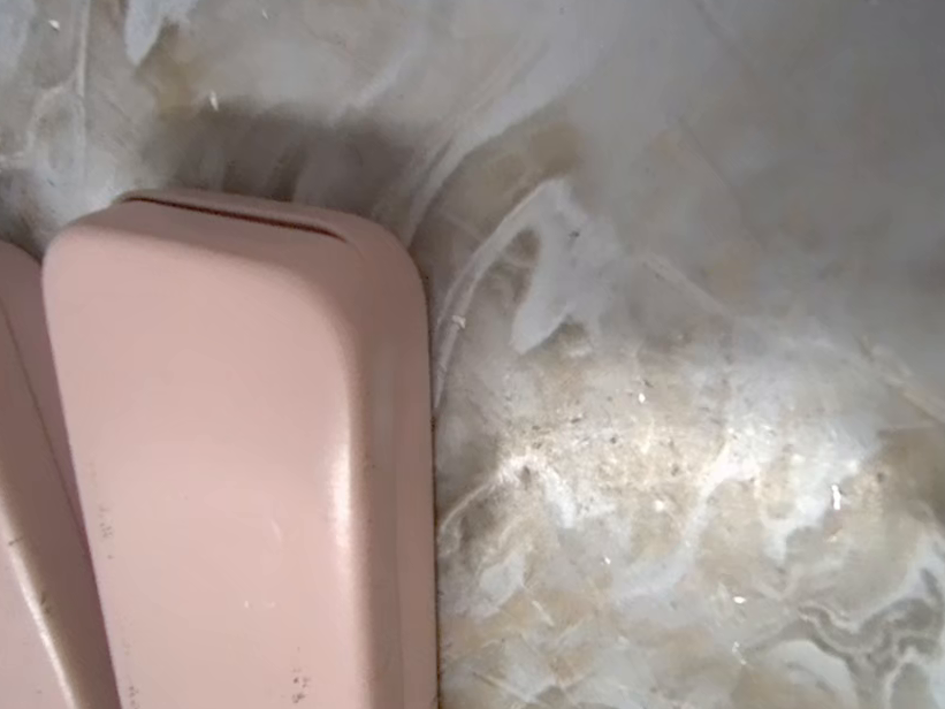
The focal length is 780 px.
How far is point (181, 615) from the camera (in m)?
0.156
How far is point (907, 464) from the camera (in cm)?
12.6
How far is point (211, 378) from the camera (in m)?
0.132
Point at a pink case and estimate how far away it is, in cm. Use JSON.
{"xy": [237, 319], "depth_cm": 12.6}
